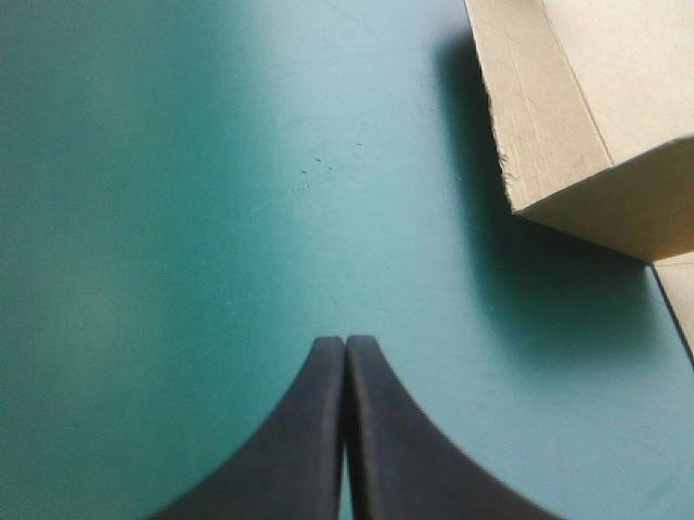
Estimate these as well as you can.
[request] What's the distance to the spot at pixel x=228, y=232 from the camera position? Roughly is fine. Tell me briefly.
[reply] Maybe 0.30 metres.
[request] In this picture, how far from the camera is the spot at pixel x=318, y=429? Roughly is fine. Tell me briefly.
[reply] Depth: 0.08 metres.
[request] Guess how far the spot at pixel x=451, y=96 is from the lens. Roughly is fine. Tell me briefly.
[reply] Depth: 0.36 metres.
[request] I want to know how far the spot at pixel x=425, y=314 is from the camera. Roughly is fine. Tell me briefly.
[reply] It's about 0.27 metres away.
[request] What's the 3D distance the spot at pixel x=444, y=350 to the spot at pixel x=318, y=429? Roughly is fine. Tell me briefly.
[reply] 0.19 metres
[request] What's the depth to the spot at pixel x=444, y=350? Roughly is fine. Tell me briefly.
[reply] The depth is 0.26 metres.
